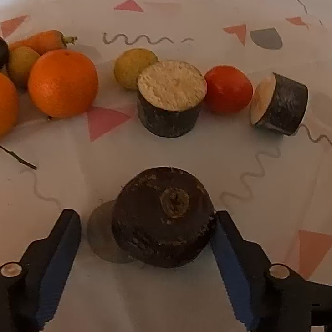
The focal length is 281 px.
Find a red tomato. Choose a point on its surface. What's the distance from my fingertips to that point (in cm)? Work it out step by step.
Where the fingertips would meet: at (143, 214), depth ≈ 13.1 cm
Red tomato: at (227, 90), depth ≈ 14.6 cm
Forward = object depth − fingertip depth = 14.6 − 13.1 = 1.5 cm
Right of the fingertips ≈ 4.6 cm
Down from the fingertips ≈ -6.3 cm
Distance = √(forward² + right² + down²) = √(1.5² + 4.6² + (-6.3)²) = 7.9 cm
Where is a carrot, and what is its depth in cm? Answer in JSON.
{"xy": [42, 39], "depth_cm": 16.7}
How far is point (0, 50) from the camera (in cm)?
14.5
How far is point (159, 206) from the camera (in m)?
0.107
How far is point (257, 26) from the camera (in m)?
0.215
